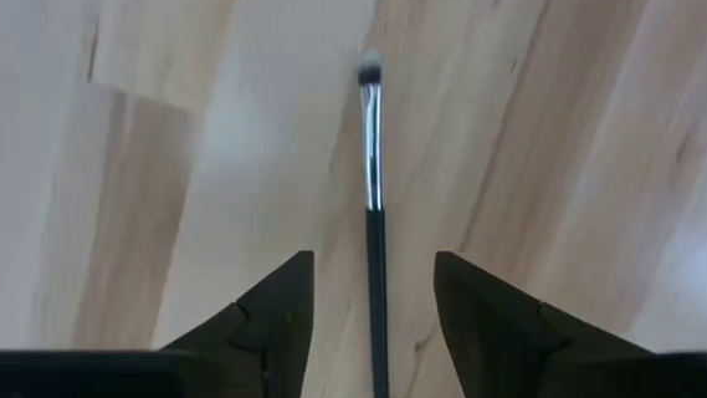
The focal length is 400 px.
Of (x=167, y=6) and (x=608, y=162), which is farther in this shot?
(x=608, y=162)

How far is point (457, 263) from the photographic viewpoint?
0.10 meters

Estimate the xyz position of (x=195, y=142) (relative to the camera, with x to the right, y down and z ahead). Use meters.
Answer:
(-0.052, -0.019, 0.132)

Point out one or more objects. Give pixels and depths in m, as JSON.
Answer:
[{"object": "slim brush", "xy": [373, 161], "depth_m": 0.137}]

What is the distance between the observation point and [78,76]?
125 millimetres

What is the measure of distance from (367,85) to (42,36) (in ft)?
0.34

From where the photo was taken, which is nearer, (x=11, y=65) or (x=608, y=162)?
(x=11, y=65)

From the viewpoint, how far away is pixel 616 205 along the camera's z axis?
147 mm

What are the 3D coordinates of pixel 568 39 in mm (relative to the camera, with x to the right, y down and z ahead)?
(71, -53, 136)

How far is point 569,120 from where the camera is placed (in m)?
0.14

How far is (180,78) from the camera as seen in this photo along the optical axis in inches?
5.04

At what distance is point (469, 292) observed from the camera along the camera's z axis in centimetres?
8.4

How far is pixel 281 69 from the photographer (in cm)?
13.0

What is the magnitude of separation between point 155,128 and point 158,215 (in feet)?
0.10

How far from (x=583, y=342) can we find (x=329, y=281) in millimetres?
93

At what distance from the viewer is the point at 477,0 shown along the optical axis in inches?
5.17

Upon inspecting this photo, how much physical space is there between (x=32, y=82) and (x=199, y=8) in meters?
0.06
